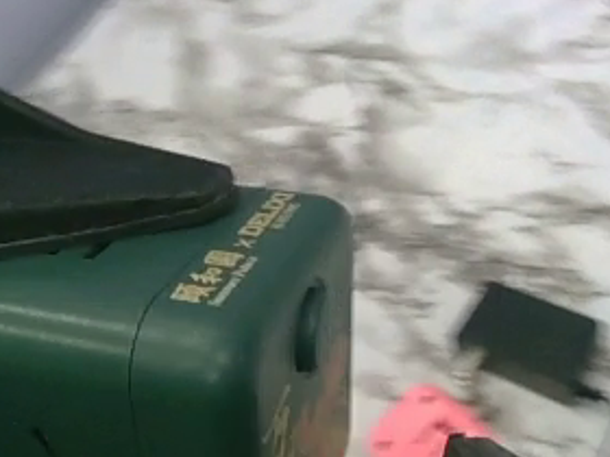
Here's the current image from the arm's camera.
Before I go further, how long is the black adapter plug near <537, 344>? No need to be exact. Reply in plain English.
The overall length of the black adapter plug near <537, 344> works out to 7 centimeters.
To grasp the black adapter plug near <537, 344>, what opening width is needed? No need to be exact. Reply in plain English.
From the image, the width of the black adapter plug near <537, 344> is estimated at 5 centimeters.
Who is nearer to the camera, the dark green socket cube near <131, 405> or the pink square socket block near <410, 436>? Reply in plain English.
Of the dark green socket cube near <131, 405> and the pink square socket block near <410, 436>, the one in front from the camera's view is the dark green socket cube.
